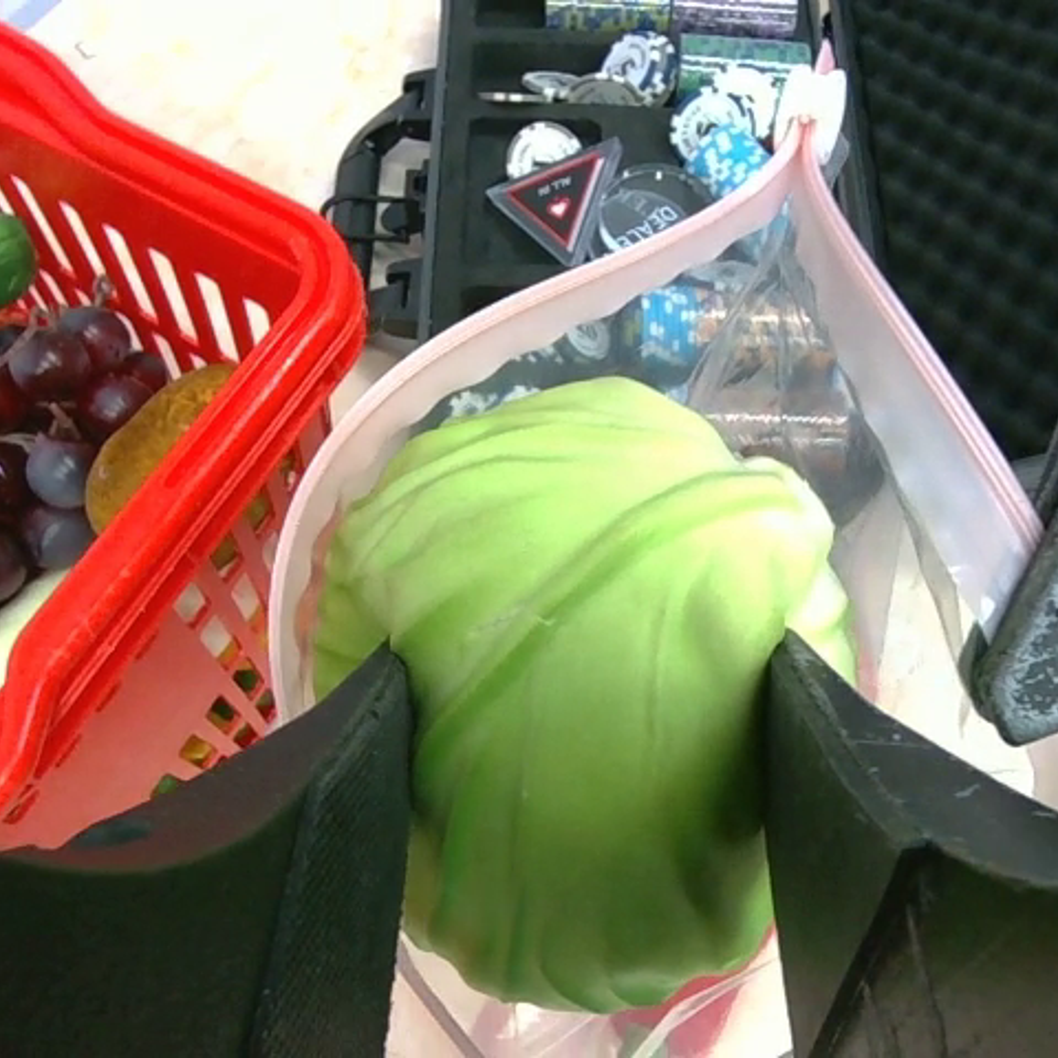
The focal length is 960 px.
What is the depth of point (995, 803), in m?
0.082
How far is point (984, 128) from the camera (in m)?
0.470
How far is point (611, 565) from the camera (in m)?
0.125
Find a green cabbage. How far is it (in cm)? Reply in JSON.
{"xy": [585, 664], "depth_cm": 12.4}
